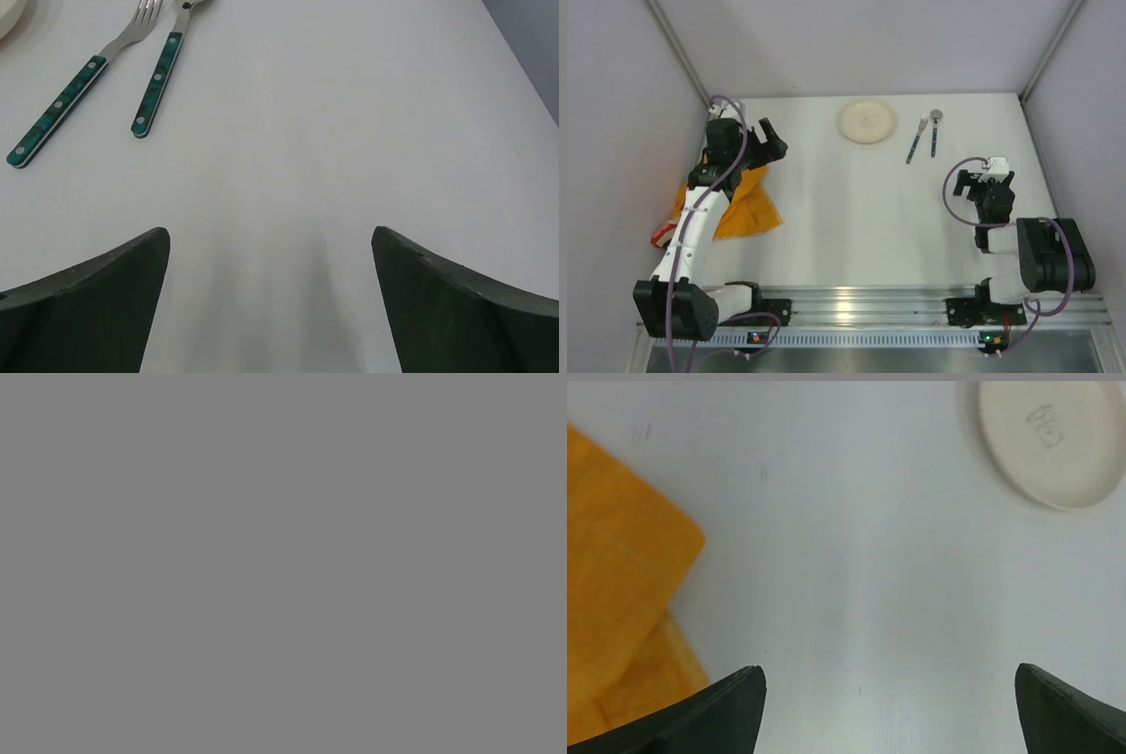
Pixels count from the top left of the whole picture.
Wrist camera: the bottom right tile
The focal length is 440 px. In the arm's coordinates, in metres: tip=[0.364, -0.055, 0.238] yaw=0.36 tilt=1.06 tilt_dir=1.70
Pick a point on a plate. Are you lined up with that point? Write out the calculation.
Plate: at (1055, 422)
Spot straight below the gripper: (789, 678)
Error right in the picture ≈ 0.274 m
Error up in the picture ≈ 0.275 m
Picture right, in the arm's axes = (cos(yaw), sin(yaw)) = (cos(0.36), sin(0.36)) = (0.936, 0.352)
Picture up, in the arm's axes = (-sin(yaw), cos(yaw)) = (-0.352, 0.936)
Move = error right × picture right + error up × picture up = 0.274 × (0.936, 0.352) + 0.275 × (-0.352, 0.936) = (0.160, 0.354) m
New position = tip + move = (0.364, -0.055) + (0.160, 0.354) = (0.524, 0.299) m
Length of the move = √(0.160² + 0.354²) = 0.388 m
Lined up (within 0.02 m)? 0.388 ≥ 0.02, so no
